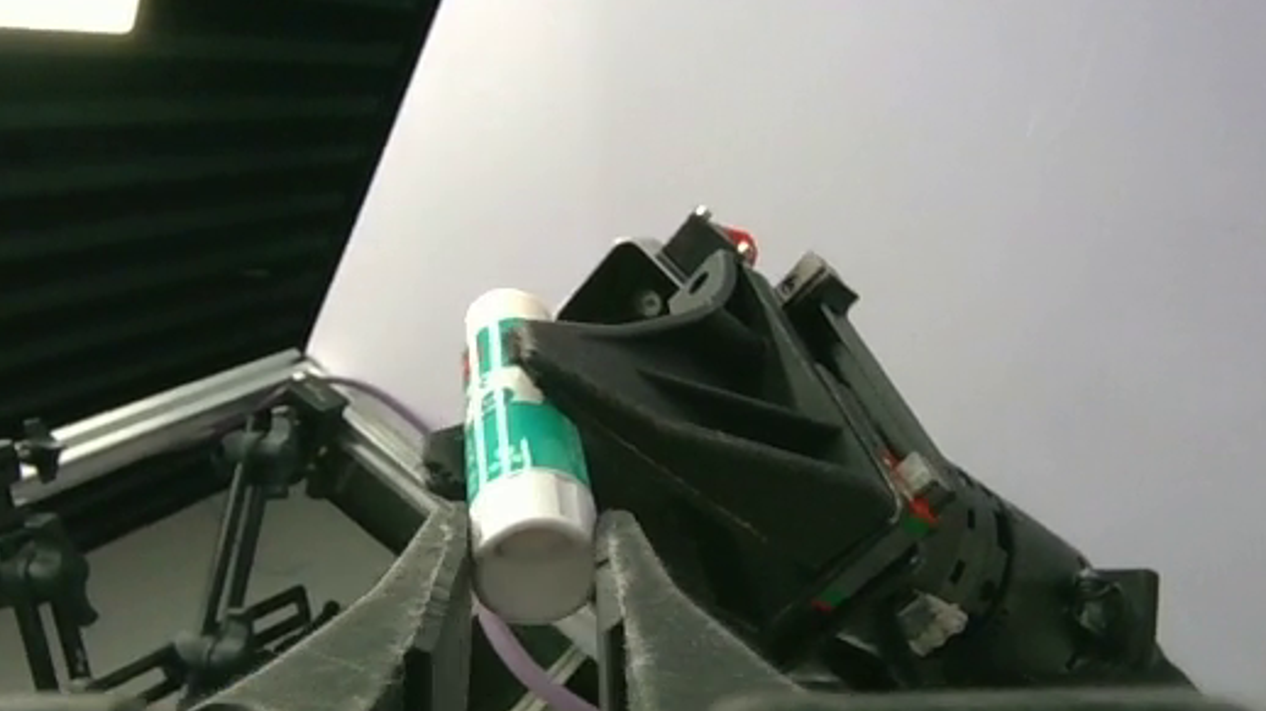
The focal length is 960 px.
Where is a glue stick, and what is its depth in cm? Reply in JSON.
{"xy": [531, 497], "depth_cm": 13.6}
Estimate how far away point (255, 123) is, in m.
3.069
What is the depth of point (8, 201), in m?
2.602
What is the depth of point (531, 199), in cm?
73.4
